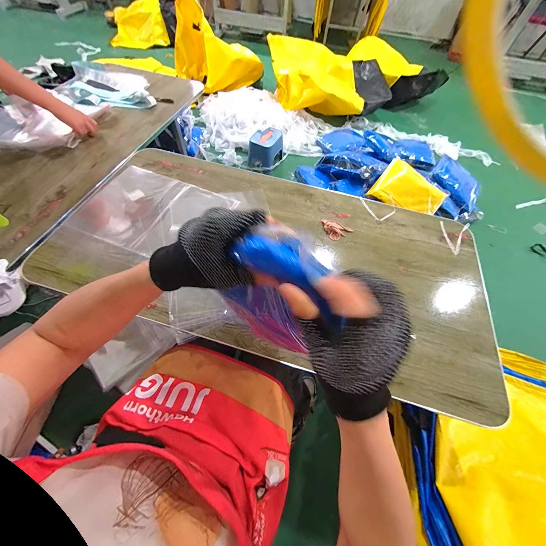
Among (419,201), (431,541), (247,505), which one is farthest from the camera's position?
(419,201)

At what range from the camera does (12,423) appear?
209 millimetres

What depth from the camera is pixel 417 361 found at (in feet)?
1.74

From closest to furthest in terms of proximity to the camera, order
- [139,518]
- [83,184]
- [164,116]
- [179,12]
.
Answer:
[139,518] → [83,184] → [164,116] → [179,12]

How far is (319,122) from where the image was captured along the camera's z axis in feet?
6.23

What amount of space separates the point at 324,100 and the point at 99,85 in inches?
58.42

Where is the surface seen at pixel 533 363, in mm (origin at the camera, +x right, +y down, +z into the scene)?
(1077, 375, 953)

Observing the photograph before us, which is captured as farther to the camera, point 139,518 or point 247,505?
point 247,505

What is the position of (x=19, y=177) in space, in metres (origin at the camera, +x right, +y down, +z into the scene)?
(-0.851, -0.320, 0.772)

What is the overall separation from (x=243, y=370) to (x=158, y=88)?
130.8 centimetres

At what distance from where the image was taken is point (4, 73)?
721 millimetres

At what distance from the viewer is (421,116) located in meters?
2.15

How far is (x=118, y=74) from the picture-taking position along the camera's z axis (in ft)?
3.70

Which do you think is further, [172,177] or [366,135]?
[366,135]

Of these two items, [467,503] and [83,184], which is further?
[83,184]

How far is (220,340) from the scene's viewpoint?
52.7 centimetres

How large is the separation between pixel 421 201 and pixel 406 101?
1581 mm

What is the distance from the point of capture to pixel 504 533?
1.517 feet

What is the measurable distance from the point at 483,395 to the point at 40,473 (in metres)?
0.73

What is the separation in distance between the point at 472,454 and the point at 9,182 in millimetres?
1617

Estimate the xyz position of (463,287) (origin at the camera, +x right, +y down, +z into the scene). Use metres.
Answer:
(0.529, 0.040, 0.638)

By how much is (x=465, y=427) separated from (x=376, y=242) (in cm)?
59.2

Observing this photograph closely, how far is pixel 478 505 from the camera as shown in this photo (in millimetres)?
513
